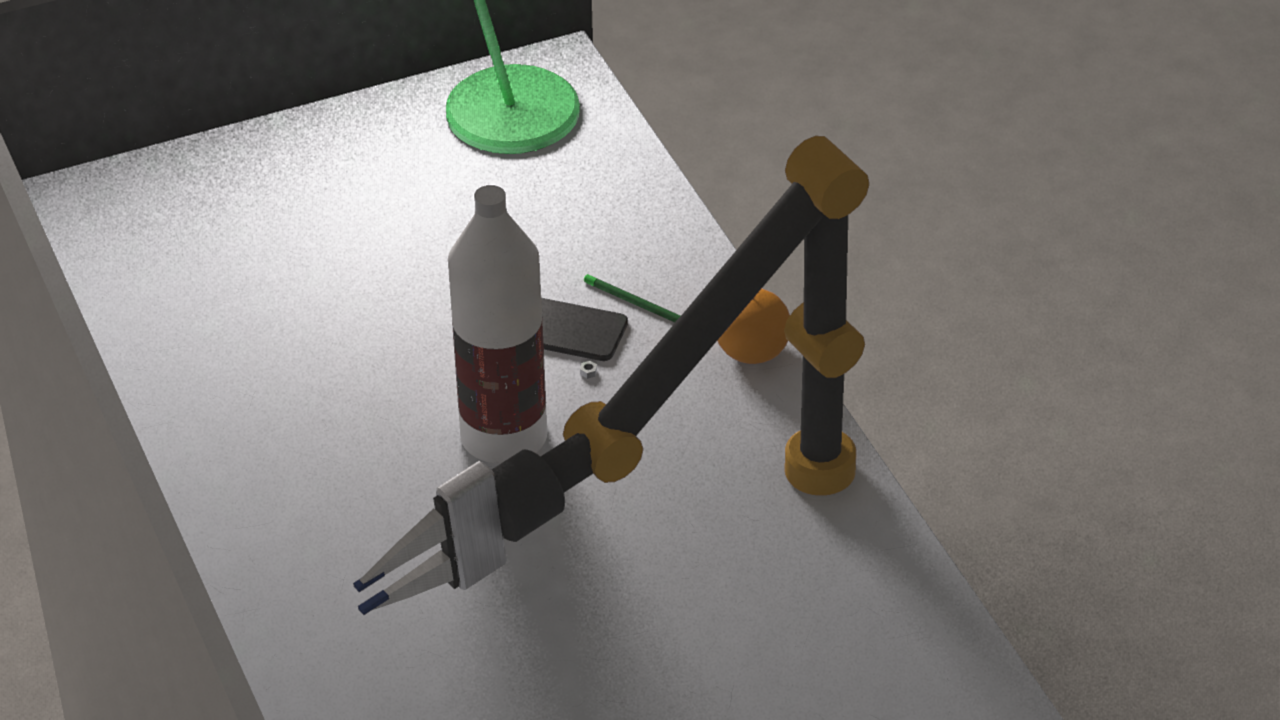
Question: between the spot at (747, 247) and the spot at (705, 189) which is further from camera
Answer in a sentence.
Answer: Between the spot at (705, 189) and the spot at (747, 247), the one that lies farther from the camera is the spot at (705, 189).

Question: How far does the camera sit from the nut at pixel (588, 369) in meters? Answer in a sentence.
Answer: The camera sees the nut at pixel (588, 369) at a depth of 3.29 m.

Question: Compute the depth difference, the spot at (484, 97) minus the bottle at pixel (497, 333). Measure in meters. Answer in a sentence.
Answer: Along the optical axis, the spot at (484, 97) is offset behind the bottle at pixel (497, 333) by 0.53 m.

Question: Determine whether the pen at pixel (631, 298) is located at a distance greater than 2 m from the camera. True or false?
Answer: true

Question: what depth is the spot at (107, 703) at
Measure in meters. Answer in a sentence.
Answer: The camera sees the spot at (107, 703) at a depth of 3.55 m.

